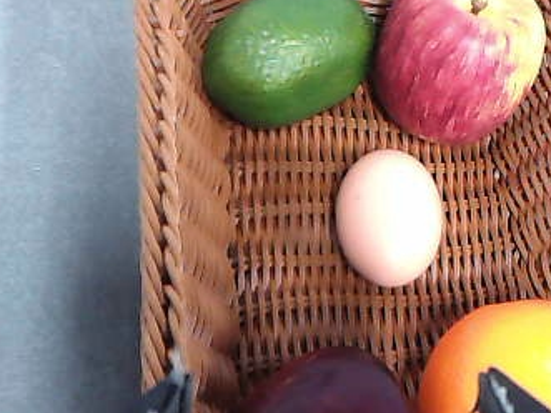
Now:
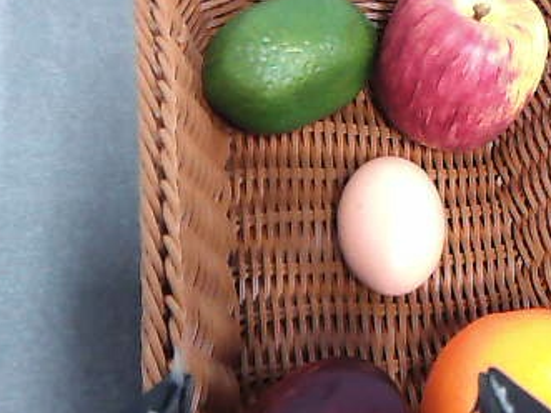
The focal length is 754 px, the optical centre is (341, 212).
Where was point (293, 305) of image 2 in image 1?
[292, 297]
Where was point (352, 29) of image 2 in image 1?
[350, 23]
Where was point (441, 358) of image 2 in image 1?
[439, 349]
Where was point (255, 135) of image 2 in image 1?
[254, 129]
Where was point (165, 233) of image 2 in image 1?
[164, 224]
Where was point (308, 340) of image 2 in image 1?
[307, 331]
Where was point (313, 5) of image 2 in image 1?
[312, 0]
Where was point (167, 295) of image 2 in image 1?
[166, 285]
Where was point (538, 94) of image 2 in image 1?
[535, 87]
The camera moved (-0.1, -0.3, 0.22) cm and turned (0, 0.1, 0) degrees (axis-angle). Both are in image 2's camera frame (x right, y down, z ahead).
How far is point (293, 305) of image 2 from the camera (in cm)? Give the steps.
Match in image 1: (292, 297)
Lens distortion: small
Without the rotation = (292, 297) rotated by (0, -0.1, 0) degrees = (291, 297)
Parallax in y = 297 - 305 = -8 px, too small to triangulate
Depth by eye ≈ 30.8 cm
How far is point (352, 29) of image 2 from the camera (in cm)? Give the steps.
Match in image 1: (350, 23)
Lens distortion: small
Without the rotation = (350, 23) rotated by (0, -0.1, 0) degrees = (349, 23)
Parallax in y = 23 - 29 = -6 px, too small to triangulate
Depth by eye ≈ 31.8 cm
